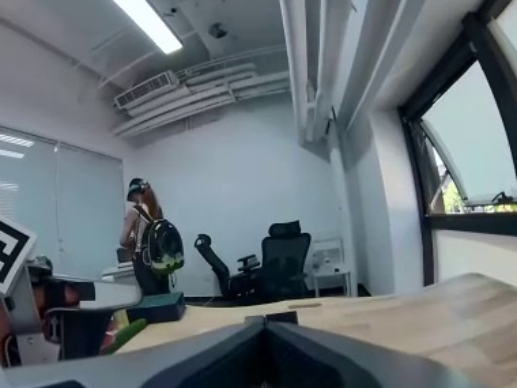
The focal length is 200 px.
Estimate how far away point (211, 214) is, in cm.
271.9
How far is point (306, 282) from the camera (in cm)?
240.3
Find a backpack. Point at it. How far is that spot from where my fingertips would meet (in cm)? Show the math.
Where the fingertips would meet: pixel (249, 319), depth ≈ 10.7 cm
Backpack: pixel (161, 238), depth ≈ 143.6 cm
Ahead = object depth − fingertip depth = 143.6 − 10.7 = 132.9 cm
Right of the fingertips ≈ -74.9 cm
Down from the fingertips ≈ 6.3 cm
Distance = √(ahead² + right² + down²) = √(132.9² + (-74.9)² + 6.3²) = 152.7 cm
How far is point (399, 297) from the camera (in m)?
0.576
